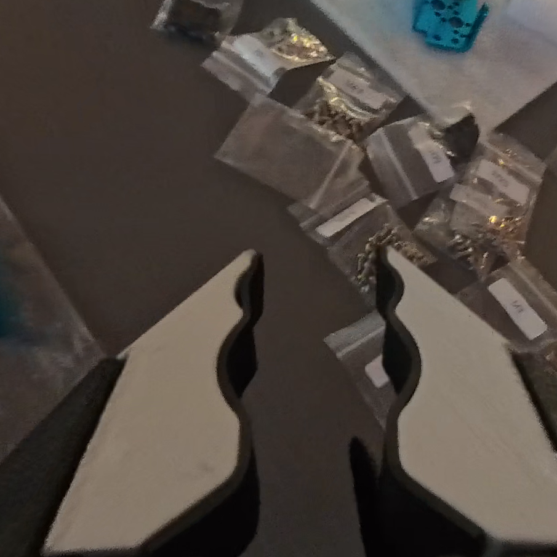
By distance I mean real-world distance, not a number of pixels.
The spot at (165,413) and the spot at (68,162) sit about 18 cm from each other.
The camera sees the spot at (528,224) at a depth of 23 cm.
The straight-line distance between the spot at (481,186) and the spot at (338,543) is 17 cm.
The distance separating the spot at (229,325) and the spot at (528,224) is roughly 19 cm.
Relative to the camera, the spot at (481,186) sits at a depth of 23 cm.
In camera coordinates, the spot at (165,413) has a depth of 8 cm.
